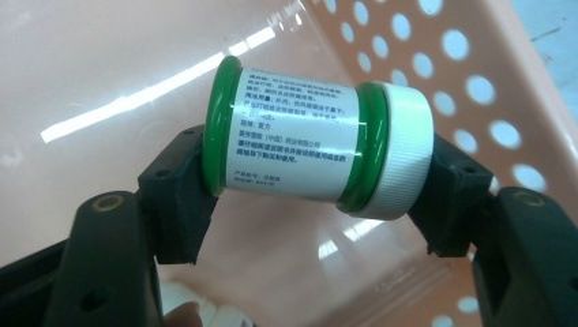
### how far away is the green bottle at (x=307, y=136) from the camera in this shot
Depth: 7.9 cm.

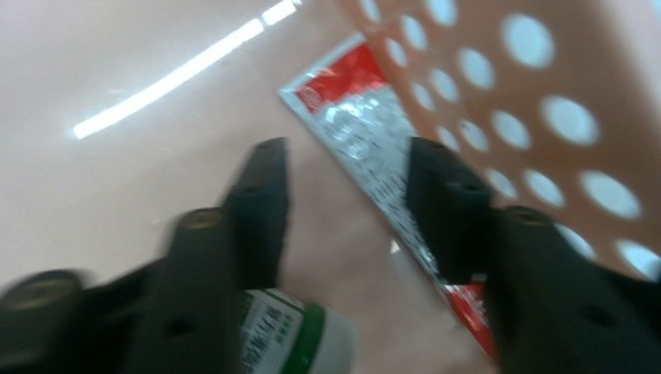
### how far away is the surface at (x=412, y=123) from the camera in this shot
Depth: 12.0 cm.

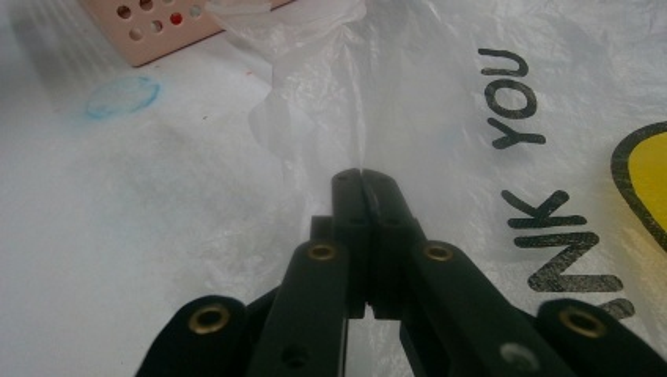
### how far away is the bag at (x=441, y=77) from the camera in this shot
Depth: 20.7 cm.

